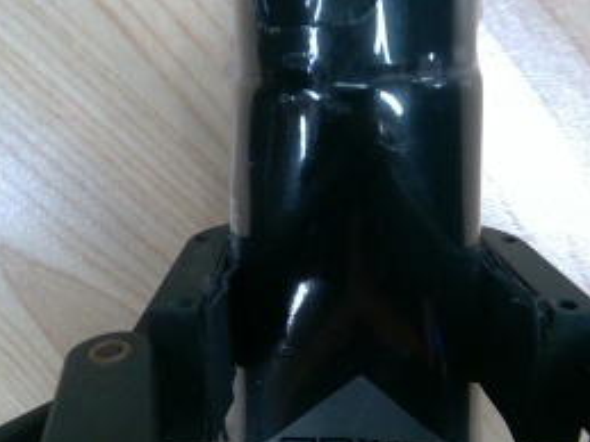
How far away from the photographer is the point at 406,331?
76 millimetres

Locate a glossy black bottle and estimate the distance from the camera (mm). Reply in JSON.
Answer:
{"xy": [356, 190], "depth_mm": 73}

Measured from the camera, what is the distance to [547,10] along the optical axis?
0.098 metres

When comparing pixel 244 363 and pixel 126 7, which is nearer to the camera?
pixel 244 363

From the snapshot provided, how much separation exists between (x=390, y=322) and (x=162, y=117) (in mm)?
65

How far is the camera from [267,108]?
7.5cm

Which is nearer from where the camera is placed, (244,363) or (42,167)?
(244,363)

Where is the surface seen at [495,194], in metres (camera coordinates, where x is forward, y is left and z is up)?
(0.105, -0.043, 0.006)

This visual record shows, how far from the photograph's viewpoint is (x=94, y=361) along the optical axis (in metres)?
0.065

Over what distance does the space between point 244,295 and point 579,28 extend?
8.5 centimetres

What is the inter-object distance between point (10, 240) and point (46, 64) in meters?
0.040

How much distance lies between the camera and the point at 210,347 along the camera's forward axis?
0.074 metres

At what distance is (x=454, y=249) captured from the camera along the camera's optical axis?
77 millimetres

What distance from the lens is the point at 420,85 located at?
72 millimetres

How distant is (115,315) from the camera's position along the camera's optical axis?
0.379ft

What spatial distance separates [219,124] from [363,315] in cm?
5.4

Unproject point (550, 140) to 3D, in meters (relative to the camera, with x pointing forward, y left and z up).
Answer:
(0.102, -0.053, 0.017)
